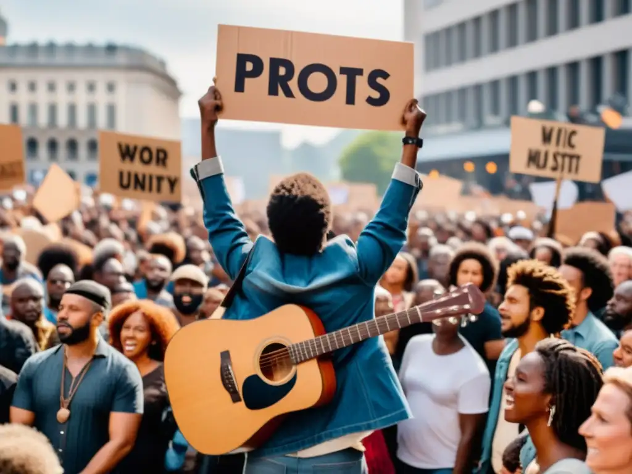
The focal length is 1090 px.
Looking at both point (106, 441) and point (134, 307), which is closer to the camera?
point (106, 441)

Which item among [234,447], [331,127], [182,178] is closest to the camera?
[234,447]

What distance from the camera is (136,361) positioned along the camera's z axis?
6.07 meters

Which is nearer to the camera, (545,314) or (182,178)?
(545,314)

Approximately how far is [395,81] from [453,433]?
1994 millimetres

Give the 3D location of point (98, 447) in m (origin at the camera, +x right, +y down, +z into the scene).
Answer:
(-1.00, 0.97, 5.04)

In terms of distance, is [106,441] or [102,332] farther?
[102,332]

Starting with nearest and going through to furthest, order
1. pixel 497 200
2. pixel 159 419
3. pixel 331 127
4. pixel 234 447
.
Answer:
pixel 234 447, pixel 331 127, pixel 159 419, pixel 497 200

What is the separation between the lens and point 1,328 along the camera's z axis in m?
6.41

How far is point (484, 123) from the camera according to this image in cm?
5162

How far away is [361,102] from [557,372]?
5.00ft

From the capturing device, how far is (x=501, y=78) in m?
53.2

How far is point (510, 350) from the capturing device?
544 centimetres

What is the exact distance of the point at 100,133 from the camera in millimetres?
11500

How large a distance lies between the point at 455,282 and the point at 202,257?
4.19 meters

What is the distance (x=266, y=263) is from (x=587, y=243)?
6662mm

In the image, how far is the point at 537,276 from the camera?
5.41 metres

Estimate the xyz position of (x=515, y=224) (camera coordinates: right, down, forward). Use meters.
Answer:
(3.41, -0.22, 18.73)

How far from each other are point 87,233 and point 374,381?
963 centimetres

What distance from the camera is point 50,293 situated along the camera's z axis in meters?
8.48

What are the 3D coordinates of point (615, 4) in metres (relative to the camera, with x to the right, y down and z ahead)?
(12.18, -9.46, 44.53)

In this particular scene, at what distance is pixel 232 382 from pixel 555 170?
24.1ft

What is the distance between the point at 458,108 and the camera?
2277 inches
